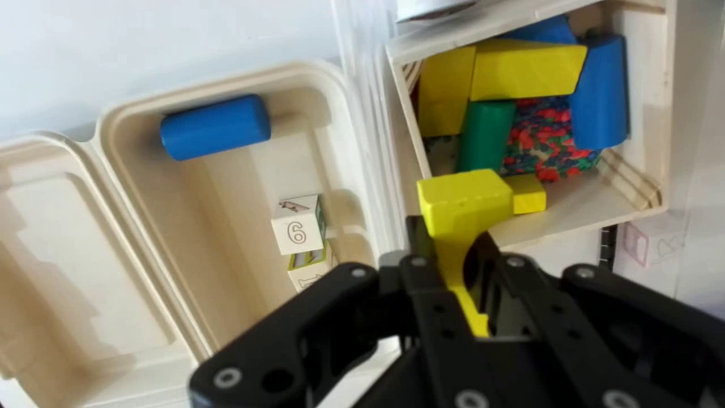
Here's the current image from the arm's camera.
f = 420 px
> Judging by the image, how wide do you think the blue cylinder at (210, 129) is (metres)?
0.029 meters.
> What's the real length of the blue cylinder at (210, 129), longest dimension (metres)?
0.066 meters.
